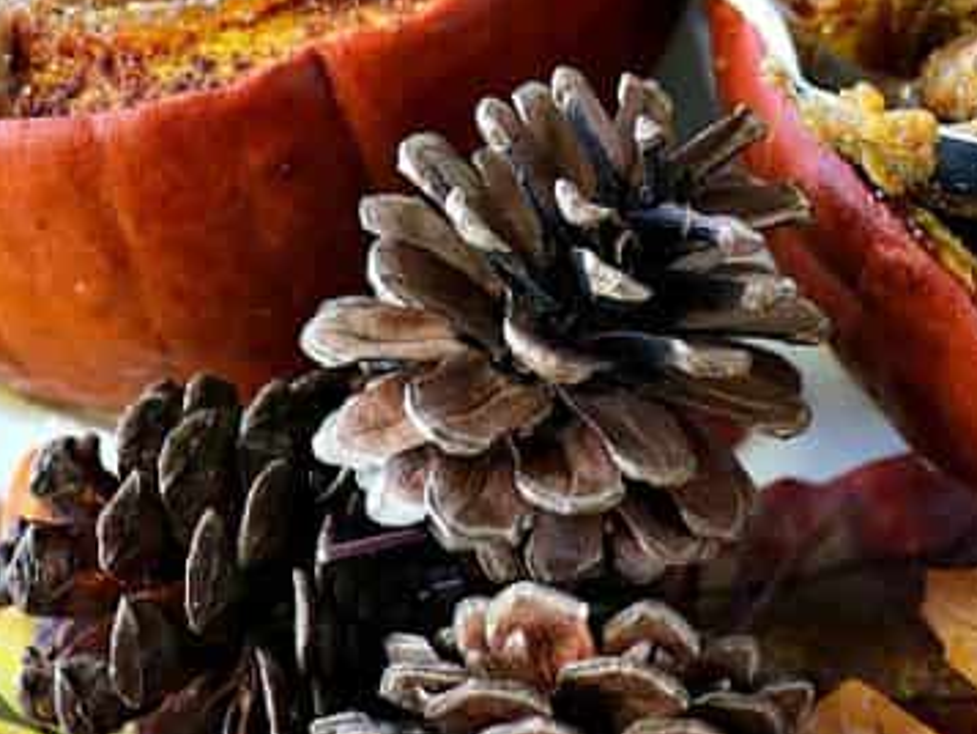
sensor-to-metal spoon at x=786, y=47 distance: 42.8 centimeters.
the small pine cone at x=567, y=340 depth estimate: 39.7 centimeters.
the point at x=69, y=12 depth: 43.6 centimeters.
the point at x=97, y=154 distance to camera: 42.6 centimeters.
